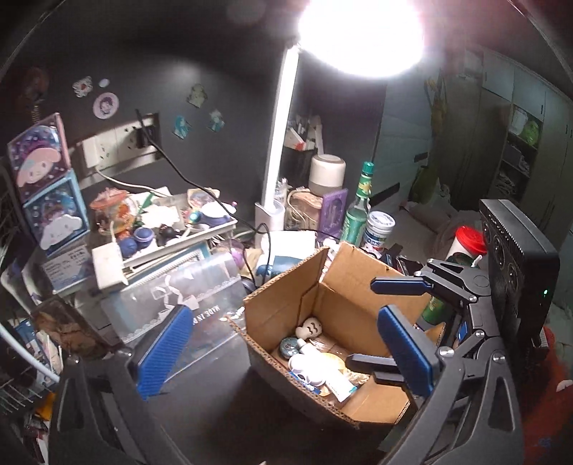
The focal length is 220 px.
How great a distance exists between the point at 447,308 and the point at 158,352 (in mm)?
481

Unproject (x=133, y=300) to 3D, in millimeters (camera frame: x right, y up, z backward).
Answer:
(-221, -86, -256)

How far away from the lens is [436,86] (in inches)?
48.41

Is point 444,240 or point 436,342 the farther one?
point 444,240

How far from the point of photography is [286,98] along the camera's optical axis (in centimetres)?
30.6

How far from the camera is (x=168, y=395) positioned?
0.808ft

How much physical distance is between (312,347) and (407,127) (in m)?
1.21

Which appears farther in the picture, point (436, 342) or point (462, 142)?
point (462, 142)

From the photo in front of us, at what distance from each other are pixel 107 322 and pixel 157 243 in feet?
0.57

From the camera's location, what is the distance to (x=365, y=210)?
45.5cm

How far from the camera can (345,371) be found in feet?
0.94

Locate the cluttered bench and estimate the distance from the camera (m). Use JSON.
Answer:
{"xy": [222, 415], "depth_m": 0.240}

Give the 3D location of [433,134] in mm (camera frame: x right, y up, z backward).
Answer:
(1376, 1001, -1528)

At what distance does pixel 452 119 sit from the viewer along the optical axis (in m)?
1.57

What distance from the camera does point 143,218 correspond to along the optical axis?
31.9cm

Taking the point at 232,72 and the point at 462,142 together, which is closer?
the point at 232,72

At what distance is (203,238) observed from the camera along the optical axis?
0.33m

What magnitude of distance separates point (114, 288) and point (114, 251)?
0.05m
